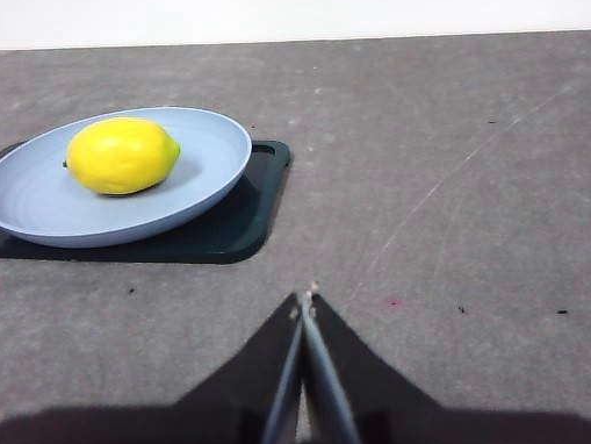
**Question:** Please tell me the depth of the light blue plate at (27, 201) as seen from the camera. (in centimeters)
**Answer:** 40.1

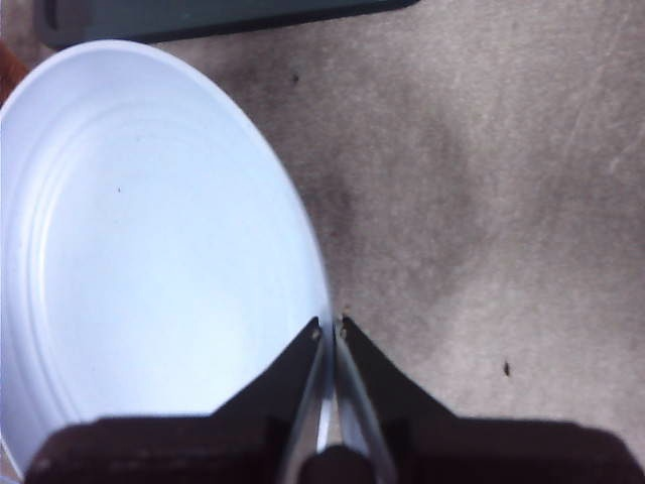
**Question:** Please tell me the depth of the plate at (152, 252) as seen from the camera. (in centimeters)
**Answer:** 18.5

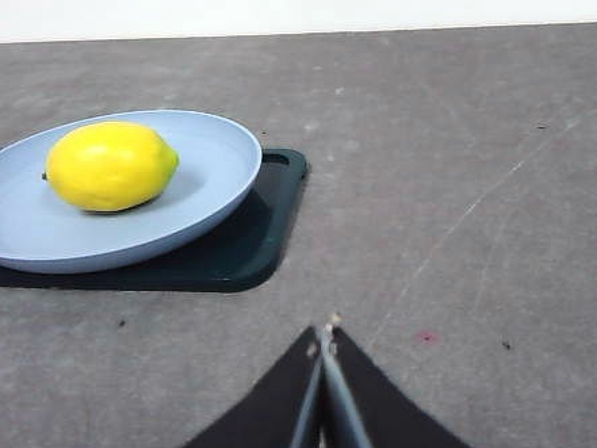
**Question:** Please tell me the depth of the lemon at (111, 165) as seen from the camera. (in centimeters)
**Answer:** 37.7

